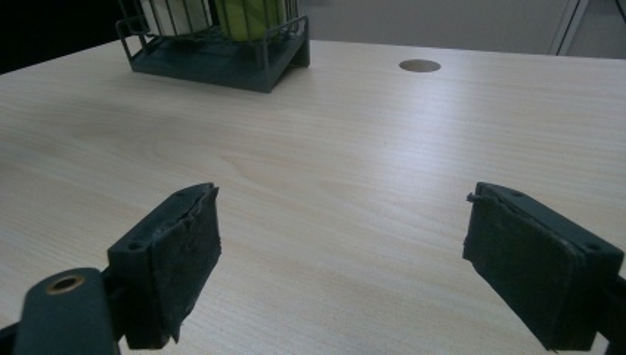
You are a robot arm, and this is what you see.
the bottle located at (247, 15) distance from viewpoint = 33.2 cm
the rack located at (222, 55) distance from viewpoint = 39.4 cm
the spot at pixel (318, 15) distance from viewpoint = 165.0 cm
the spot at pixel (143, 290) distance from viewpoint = 6.2 cm
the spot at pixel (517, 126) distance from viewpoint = 27.8 cm
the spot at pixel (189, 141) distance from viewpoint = 28.0 cm
